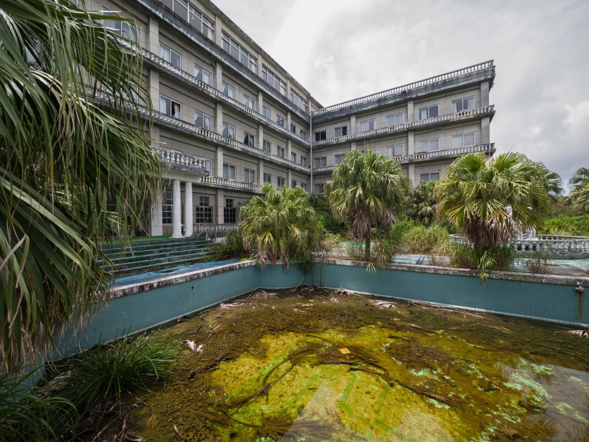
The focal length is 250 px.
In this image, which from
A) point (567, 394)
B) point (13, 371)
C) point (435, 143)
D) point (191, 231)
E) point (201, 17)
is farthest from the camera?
point (435, 143)

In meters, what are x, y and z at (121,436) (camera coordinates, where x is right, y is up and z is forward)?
(-1.81, -2.25, 2.58)

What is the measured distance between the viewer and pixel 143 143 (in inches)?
93.1

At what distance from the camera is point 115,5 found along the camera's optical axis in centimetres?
1208

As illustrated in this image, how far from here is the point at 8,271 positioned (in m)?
1.34

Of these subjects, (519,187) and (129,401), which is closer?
(129,401)

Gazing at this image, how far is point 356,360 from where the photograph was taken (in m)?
4.09

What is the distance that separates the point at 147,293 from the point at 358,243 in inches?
243

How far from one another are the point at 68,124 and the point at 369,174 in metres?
6.88

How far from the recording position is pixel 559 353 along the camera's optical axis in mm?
4234

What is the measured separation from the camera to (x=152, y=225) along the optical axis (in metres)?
12.4

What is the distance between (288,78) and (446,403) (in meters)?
27.4

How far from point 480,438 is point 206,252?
9.86 m

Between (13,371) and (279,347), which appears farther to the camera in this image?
(279,347)

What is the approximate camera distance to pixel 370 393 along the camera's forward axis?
3.28 meters

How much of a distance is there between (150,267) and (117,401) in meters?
5.76

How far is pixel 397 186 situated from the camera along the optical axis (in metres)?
7.32

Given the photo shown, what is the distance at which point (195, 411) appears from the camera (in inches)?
117

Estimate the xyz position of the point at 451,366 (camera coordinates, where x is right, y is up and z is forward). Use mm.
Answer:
(2459, -2290, 3877)

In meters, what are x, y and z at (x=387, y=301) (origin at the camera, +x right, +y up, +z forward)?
(2.65, -2.29, 7.07)

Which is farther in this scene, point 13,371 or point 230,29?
point 230,29

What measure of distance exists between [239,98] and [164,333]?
1861cm

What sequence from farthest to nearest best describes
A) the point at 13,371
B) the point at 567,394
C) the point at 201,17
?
the point at 201,17
the point at 567,394
the point at 13,371
